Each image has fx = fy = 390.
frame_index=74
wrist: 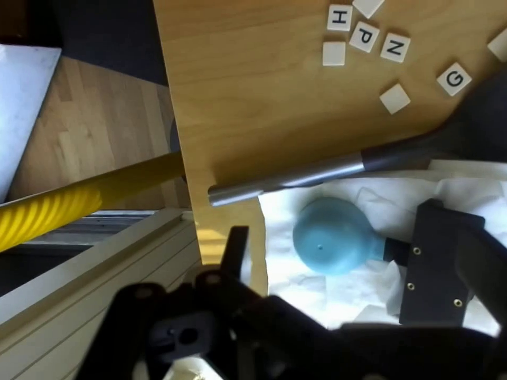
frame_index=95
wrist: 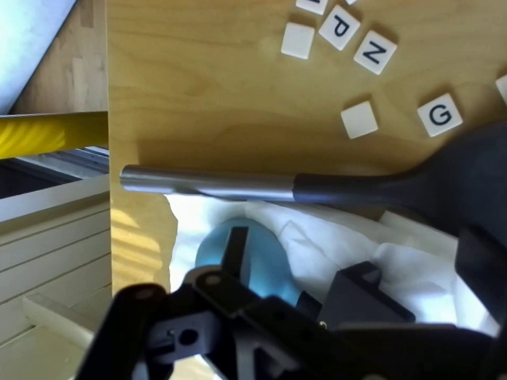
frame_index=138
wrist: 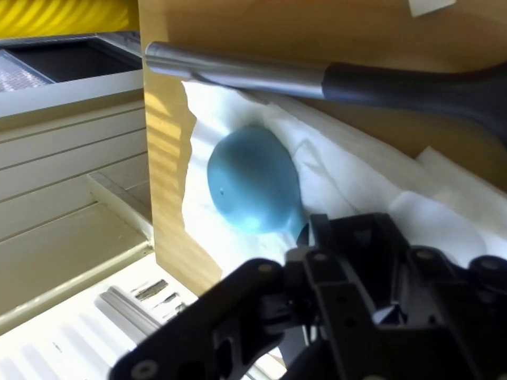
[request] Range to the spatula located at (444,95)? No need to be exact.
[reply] 17 cm
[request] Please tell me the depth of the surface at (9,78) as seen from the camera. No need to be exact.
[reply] 133 cm
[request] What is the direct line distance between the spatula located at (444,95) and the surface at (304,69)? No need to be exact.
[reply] 7 cm
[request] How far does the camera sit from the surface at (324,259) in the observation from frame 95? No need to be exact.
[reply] 25 cm
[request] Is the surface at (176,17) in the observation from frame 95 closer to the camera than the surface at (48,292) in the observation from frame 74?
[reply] yes
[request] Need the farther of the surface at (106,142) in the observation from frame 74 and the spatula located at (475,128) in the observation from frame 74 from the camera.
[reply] the surface at (106,142) in the observation from frame 74
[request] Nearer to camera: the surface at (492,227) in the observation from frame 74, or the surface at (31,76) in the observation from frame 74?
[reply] the surface at (492,227) in the observation from frame 74
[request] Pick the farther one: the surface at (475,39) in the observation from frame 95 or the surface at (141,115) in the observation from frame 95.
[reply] the surface at (141,115) in the observation from frame 95
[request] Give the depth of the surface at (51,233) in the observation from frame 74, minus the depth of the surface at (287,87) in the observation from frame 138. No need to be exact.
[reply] 136 cm
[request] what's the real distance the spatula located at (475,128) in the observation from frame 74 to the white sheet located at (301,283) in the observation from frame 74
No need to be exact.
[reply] 20 cm
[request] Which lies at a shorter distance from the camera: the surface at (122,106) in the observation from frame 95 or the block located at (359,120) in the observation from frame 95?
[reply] the block located at (359,120) in the observation from frame 95
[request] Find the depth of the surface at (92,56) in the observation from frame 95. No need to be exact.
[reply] 135 cm
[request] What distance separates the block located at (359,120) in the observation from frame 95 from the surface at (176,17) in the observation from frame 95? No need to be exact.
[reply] 15 cm
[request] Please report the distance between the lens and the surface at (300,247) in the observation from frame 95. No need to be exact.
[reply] 26 cm
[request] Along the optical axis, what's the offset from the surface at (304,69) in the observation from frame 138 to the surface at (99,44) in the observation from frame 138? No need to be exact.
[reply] 142 cm
